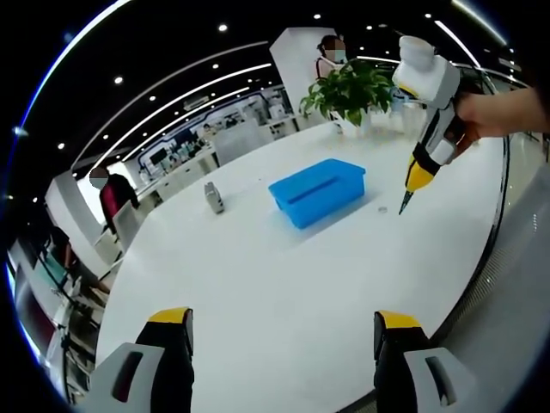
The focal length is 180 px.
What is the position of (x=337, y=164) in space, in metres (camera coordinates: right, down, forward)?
(0.121, -0.133, 0.390)

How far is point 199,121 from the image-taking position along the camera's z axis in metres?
4.079

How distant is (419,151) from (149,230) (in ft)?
3.050

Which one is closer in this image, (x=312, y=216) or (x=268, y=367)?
(x=268, y=367)

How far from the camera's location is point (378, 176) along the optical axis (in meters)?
0.378

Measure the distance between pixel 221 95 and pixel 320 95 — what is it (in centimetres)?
467.4

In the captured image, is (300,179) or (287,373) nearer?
(287,373)

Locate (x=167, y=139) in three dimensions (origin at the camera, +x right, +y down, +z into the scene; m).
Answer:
(-3.386, -2.383, 4.020)

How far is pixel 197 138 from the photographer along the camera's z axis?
14.093 feet

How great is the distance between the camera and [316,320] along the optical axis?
7.38 inches

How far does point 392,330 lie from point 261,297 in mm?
196

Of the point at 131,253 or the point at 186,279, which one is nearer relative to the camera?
the point at 186,279

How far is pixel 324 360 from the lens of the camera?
0.479ft

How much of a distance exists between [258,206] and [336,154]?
328 mm

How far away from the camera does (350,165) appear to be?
0.345 metres

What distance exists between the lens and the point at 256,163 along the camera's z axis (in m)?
0.785

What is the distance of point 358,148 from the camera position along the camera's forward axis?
21.78 inches
